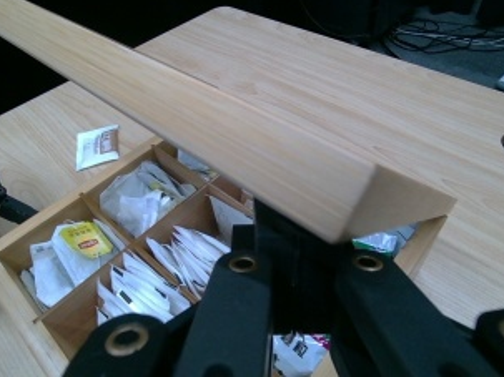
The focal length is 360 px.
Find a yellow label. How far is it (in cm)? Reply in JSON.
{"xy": [82, 235], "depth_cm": 26.4}
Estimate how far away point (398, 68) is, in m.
0.495
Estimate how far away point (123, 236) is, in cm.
24.7
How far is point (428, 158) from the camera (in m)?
0.375
